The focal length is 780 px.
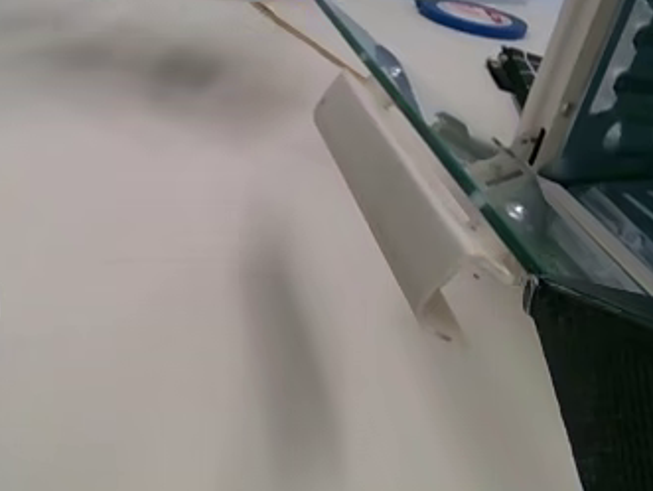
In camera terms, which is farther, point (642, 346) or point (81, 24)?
point (81, 24)

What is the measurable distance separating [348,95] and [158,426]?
13.1 cm

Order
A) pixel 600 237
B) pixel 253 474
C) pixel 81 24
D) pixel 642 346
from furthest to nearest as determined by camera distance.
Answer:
pixel 81 24
pixel 600 237
pixel 253 474
pixel 642 346

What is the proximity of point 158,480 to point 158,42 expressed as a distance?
0.40m

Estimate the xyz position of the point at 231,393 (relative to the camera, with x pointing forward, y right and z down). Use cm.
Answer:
(25.5, -3.2, 4.8)

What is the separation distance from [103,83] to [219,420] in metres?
0.28

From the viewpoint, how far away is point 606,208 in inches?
15.04

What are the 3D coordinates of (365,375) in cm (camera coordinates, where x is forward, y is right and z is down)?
(27.8, 1.3, 4.6)

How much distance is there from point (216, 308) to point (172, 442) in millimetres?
72

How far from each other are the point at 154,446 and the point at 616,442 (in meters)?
0.17

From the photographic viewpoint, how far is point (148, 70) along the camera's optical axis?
0.49 metres

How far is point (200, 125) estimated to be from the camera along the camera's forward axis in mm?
436

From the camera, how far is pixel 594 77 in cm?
38.4

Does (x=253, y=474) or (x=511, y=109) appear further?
(x=511, y=109)

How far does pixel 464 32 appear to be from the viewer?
0.79 m

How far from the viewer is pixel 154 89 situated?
0.47 metres

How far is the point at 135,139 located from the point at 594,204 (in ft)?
0.75

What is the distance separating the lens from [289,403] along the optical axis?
0.26 m

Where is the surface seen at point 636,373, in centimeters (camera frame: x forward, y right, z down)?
(8.2, 3.0, 1.3)

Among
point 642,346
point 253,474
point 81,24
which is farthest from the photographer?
point 81,24

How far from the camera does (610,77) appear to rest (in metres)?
0.39

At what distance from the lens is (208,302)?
0.967 ft
